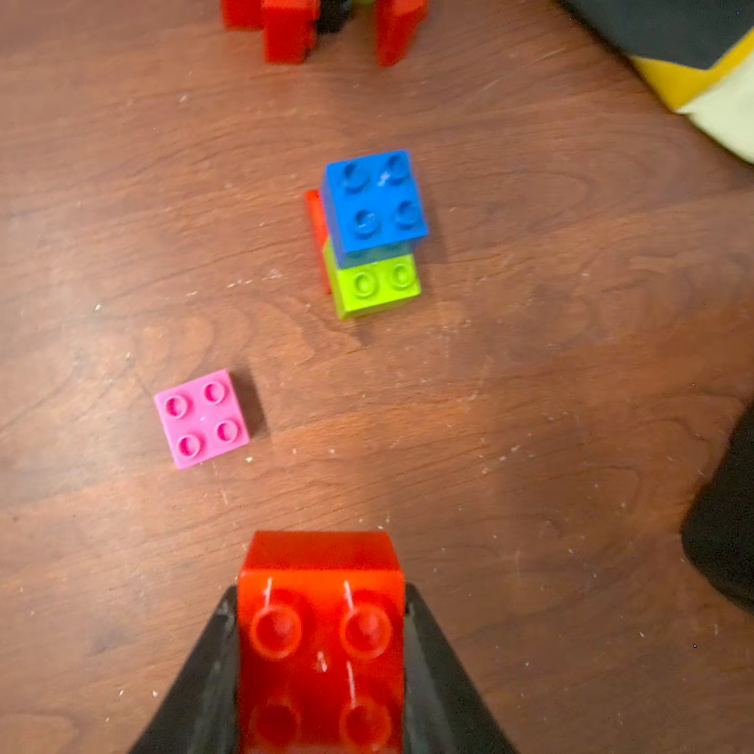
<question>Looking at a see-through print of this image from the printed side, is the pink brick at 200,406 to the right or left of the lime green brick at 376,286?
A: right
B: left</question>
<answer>B: left</answer>
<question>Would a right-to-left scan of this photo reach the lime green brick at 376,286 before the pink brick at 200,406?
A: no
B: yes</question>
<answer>B: yes</answer>
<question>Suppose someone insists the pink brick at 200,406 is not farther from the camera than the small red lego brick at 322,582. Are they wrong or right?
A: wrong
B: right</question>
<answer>A: wrong</answer>
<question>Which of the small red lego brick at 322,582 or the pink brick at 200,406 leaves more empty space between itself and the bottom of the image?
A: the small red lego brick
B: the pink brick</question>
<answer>B: the pink brick</answer>
